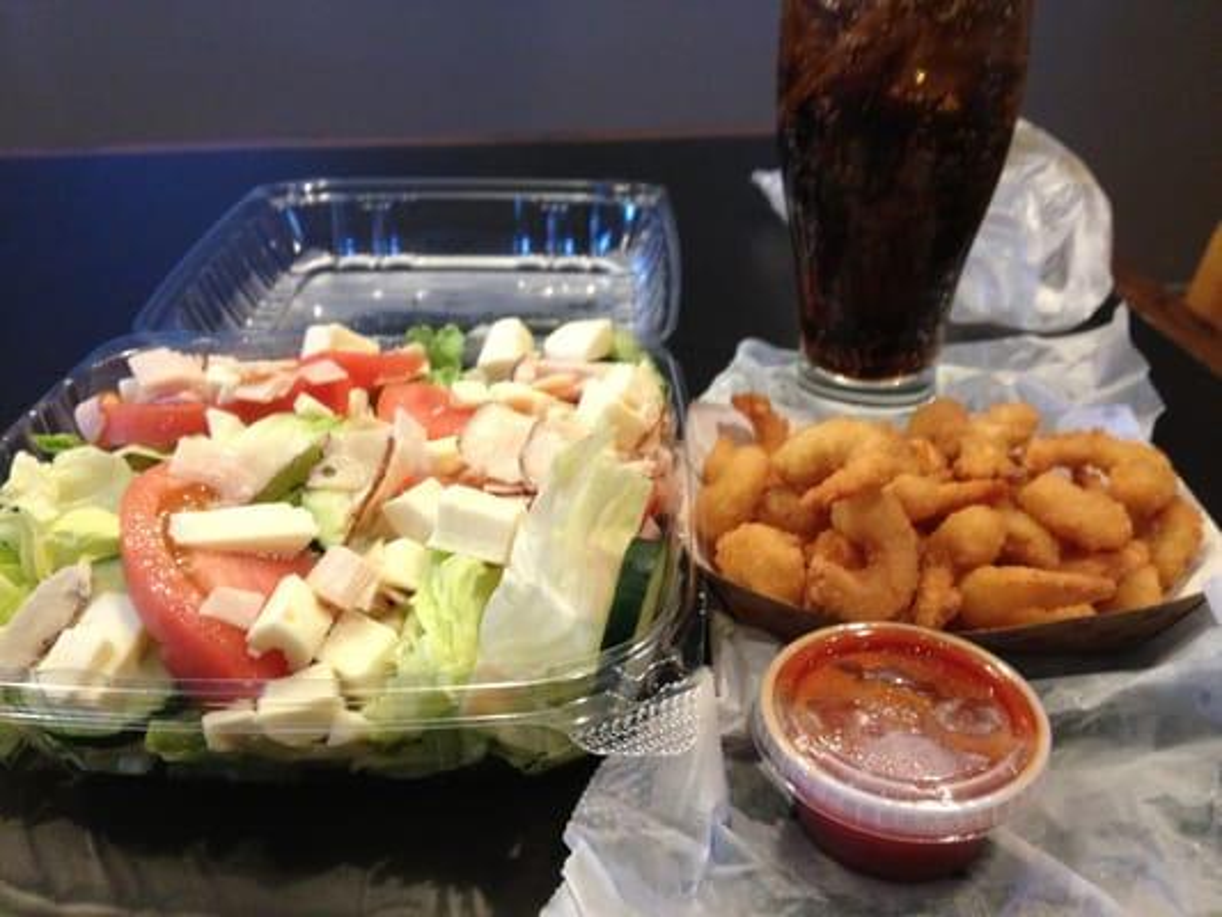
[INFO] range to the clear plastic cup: 45.5 cm
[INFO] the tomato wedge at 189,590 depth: 47.4 cm
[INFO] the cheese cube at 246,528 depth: 49.2 cm
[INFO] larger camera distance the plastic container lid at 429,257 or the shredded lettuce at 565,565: The plastic container lid
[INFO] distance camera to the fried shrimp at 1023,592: 50.6 cm
